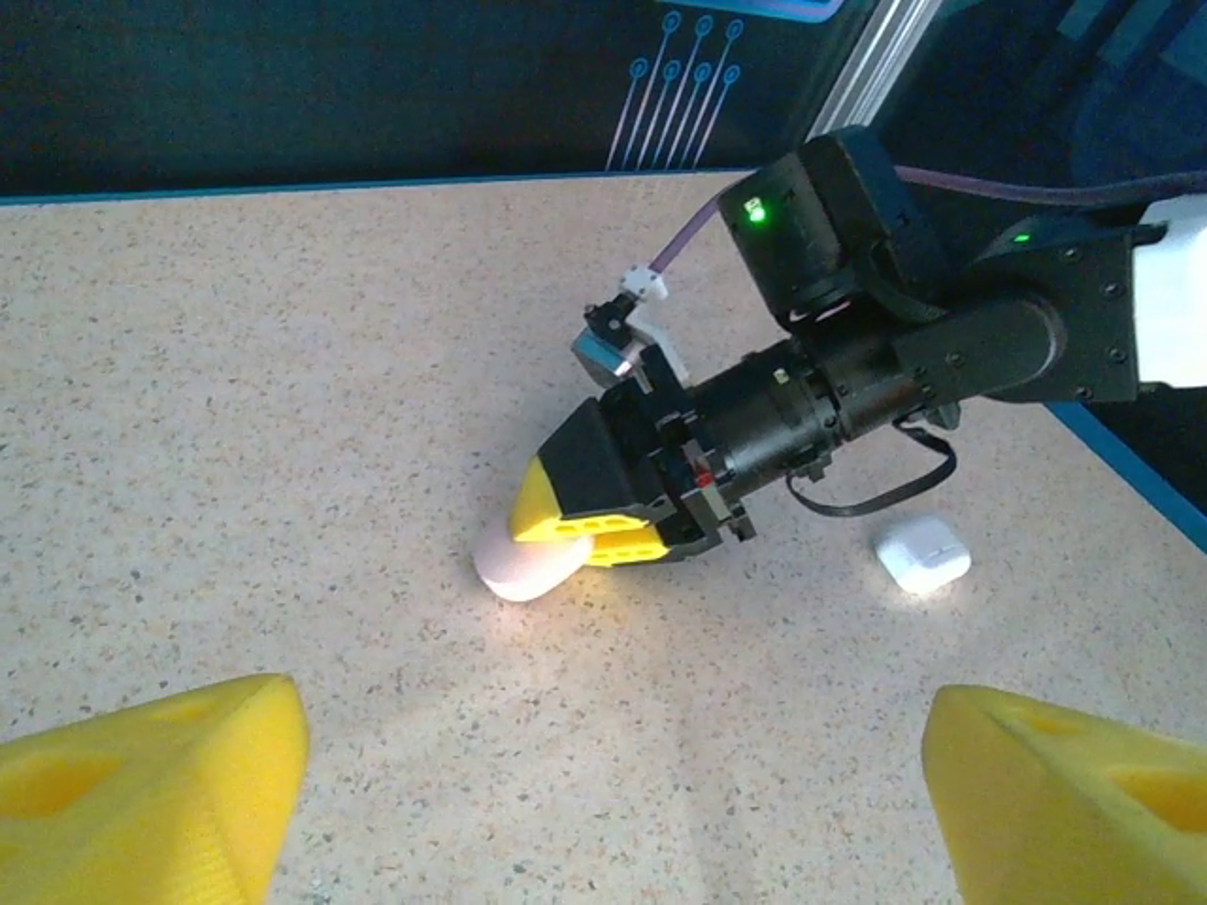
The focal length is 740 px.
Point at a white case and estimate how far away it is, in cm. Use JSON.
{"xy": [923, 555], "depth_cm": 43.3}
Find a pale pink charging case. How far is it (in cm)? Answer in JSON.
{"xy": [513, 562], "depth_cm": 34.4}
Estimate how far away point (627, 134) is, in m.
0.670
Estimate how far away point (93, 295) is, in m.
0.398
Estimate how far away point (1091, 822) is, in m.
0.064
